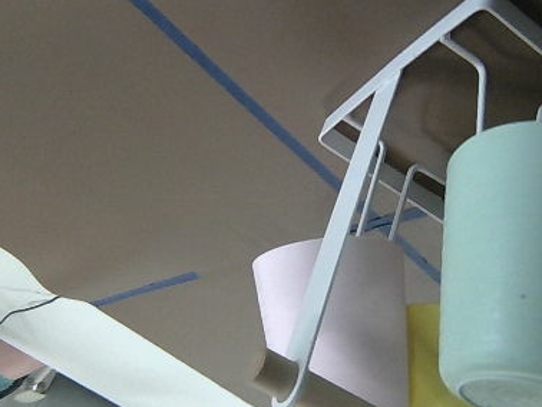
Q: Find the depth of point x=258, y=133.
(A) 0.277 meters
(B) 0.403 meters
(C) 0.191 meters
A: (B) 0.403 meters
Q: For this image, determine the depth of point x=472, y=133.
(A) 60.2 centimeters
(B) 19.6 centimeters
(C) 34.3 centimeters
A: (C) 34.3 centimeters
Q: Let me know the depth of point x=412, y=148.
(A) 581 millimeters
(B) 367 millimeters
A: (B) 367 millimeters
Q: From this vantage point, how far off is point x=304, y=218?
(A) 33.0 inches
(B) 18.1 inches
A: (B) 18.1 inches
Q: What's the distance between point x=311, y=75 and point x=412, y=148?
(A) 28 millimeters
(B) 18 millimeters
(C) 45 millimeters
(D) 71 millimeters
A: (D) 71 millimeters
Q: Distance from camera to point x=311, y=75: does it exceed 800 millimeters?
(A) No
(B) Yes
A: (A) No
